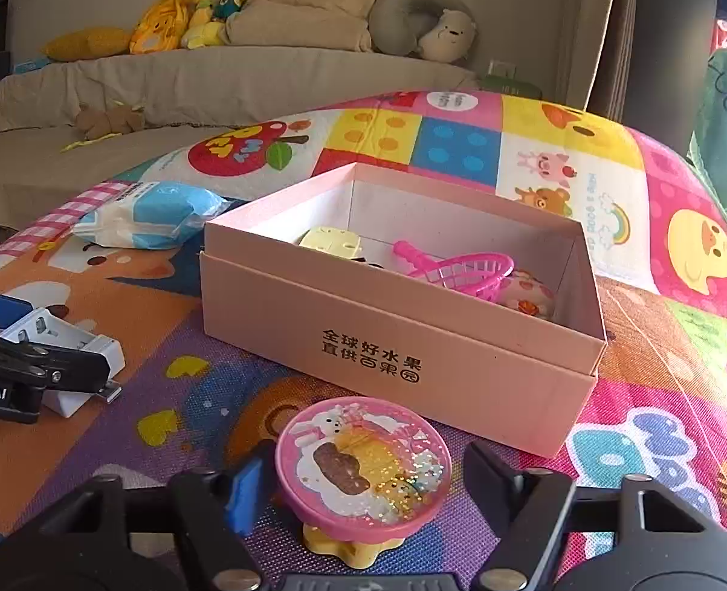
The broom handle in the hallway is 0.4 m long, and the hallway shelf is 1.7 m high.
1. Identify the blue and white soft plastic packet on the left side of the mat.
It looks like a pack of wet wipes or tissues.
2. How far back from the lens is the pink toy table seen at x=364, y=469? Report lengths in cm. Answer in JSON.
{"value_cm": 11.4}
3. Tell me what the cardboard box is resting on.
The cardboard box is resting on a colourful, cartoon-patterned mat or cloth.
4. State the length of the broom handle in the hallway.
The broom handle in the hallway is 0.4 m long.
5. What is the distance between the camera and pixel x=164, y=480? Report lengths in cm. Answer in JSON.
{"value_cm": 15.9}
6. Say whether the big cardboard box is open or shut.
The cardboard box is open at the top.
